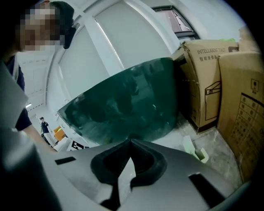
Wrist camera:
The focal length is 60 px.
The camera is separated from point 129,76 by 0.242 metres.
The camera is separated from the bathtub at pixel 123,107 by 0.300 metres.
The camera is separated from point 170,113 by 0.353 metres.
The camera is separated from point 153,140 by 0.454 metres.
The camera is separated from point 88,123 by 0.345 metres.
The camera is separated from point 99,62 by 0.889 metres.
